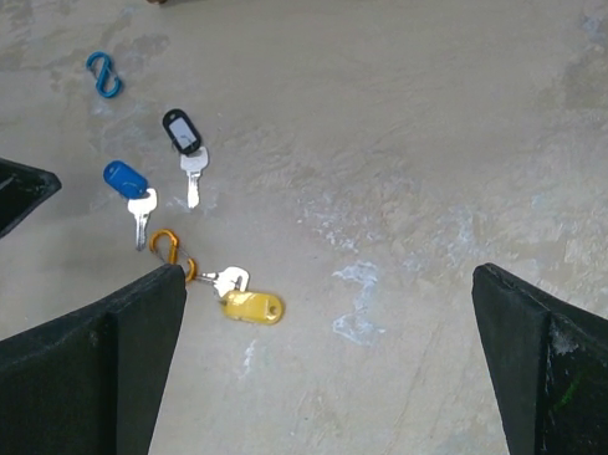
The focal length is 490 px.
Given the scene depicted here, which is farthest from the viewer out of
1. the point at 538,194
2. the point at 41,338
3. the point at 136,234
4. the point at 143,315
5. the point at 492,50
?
the point at 136,234

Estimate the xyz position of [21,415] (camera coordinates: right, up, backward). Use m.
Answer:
(-0.042, -0.028, -0.075)

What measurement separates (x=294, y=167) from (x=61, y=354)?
312 mm

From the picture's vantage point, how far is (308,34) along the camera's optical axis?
411 mm

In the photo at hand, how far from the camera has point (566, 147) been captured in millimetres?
333

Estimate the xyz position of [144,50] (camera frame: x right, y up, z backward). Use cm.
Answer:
(-14.6, 16.4, -45.5)

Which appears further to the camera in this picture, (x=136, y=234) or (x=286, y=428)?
(x=136, y=234)

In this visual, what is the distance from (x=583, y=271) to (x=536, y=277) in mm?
30

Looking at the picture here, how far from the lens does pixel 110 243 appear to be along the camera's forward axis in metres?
0.42

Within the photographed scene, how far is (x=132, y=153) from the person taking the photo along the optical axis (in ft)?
1.42

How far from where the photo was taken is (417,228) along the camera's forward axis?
0.35 m

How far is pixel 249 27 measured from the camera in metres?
0.43

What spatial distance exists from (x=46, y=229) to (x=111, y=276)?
3.26 inches

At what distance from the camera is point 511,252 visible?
1.075 feet

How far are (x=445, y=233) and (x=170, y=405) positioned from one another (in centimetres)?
24.0

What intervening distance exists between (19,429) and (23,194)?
0.976ft

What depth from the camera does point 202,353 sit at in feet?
1.23

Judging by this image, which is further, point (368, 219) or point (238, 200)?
point (238, 200)

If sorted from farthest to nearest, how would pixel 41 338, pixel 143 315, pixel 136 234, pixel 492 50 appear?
pixel 136 234, pixel 492 50, pixel 143 315, pixel 41 338

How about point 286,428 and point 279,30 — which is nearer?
point 286,428

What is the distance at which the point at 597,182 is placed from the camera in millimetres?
322

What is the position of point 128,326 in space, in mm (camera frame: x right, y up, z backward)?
(-39, -22, -111)

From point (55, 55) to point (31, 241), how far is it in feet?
0.61
